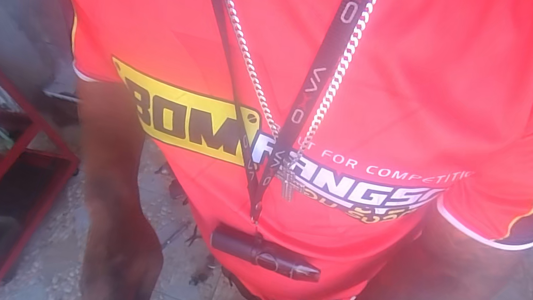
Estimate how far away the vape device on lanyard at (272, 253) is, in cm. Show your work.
Edge pixels: (212, 232), (319, 276)
Actual size ≈ 11.9 cm
Apparent size = √((319 - 212)² + (276 - 232)²) = 116 px
Focal length ≈ 320 px
Depth = focal length × actual size / apparent size = 320 × 11.9 / 116 = 32.8 cm
